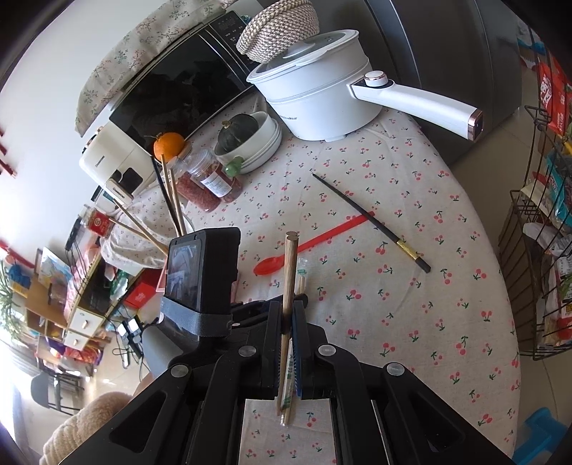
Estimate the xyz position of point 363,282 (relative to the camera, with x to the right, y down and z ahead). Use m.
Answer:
(0.087, 0.036, 0.242)

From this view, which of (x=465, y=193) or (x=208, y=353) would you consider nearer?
(x=208, y=353)

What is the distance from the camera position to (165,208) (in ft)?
2.123

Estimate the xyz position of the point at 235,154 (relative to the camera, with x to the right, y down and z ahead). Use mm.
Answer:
(-106, -197, 408)

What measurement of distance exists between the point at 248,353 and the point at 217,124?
666 mm

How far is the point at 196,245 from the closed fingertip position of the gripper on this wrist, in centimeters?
7.7

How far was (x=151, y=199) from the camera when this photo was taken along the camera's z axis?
61.5 cm

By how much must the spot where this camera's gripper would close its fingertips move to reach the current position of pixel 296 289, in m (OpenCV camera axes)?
(0.010, 0.012, 0.154)

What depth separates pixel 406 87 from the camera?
7.94 inches

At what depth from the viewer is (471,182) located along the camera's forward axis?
461 millimetres

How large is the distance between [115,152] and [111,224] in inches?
12.45

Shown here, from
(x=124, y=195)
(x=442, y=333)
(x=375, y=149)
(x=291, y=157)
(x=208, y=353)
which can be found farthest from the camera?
(x=124, y=195)

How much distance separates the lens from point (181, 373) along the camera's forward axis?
0.061 metres

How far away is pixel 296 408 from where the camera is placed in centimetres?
20.5

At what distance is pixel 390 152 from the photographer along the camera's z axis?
11.88 inches

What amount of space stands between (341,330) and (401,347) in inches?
2.76

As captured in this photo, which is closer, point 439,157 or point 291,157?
point 439,157

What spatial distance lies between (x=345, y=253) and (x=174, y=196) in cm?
21.5

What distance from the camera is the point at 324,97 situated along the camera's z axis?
0.288 meters

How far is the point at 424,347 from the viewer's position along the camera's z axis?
17.2 cm

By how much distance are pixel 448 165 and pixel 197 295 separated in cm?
73.0

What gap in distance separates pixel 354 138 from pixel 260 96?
0.373 meters

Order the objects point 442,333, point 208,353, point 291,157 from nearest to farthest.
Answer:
point 208,353 < point 442,333 < point 291,157

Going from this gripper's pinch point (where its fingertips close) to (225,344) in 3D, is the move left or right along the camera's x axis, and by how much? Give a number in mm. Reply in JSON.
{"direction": "left", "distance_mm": 42}

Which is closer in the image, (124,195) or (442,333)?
(442,333)

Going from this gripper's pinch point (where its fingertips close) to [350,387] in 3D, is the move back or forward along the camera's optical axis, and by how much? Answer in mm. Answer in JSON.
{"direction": "back", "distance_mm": 71}

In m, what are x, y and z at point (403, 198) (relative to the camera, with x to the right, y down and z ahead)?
(0.155, -0.070, 0.259)
